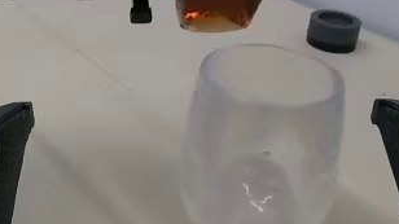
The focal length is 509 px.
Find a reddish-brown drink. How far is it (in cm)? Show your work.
Position in the image: (218, 5)
Opposite edges: (180, 20), (261, 0)
Size in pixels = √((261 − 180)² + (20 − 0)²) = 83 px
Real size ≈ 5.2 cm
Depth = focal length × real size ÷ size in pixels = 509 × 5.2 ÷ 83 = 31.9 cm
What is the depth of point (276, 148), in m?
0.197
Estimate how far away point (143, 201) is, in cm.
37.6
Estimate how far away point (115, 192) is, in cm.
38.2
